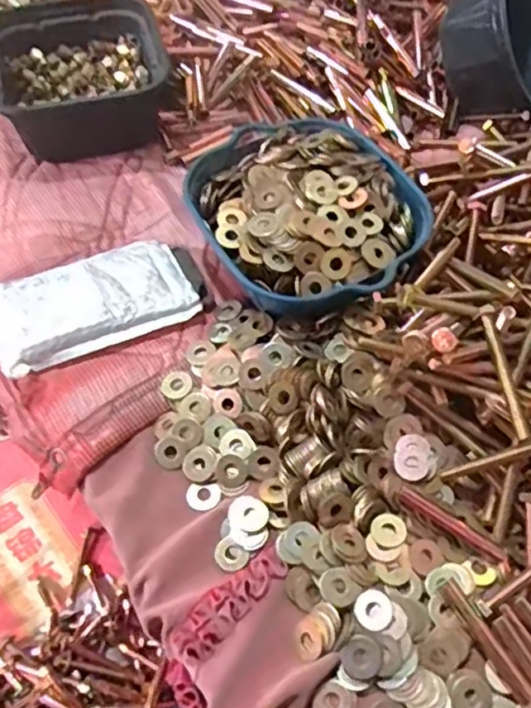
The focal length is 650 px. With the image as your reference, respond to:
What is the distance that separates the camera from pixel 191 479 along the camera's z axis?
496mm

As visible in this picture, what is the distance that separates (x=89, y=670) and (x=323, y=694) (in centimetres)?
50.4

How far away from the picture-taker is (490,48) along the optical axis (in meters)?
0.623

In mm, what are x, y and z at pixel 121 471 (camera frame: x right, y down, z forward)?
(-109, 88, 495)

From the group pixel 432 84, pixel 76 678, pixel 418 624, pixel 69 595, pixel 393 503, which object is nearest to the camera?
pixel 418 624

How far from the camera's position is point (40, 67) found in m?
0.685

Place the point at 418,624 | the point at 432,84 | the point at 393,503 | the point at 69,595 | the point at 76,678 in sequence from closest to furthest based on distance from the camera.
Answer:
1. the point at 418,624
2. the point at 393,503
3. the point at 432,84
4. the point at 76,678
5. the point at 69,595

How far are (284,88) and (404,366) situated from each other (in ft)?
1.322

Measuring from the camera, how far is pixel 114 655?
2.756ft

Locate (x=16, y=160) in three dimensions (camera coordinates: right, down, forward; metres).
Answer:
(-0.244, -0.190, 0.651)

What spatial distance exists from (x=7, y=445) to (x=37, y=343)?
0.551 meters

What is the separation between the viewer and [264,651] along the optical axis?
16.79 inches

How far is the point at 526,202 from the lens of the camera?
630 millimetres

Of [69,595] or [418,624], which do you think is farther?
[69,595]

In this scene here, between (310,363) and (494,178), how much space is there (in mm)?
289

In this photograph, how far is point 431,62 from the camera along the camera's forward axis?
734 mm

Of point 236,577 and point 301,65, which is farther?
point 301,65

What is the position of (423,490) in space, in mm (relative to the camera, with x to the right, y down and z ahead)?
(116, 100, 479)

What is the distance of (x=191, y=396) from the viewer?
1.713 feet

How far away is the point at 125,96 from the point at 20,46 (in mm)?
149

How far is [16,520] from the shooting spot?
931mm

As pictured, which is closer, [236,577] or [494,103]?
[236,577]
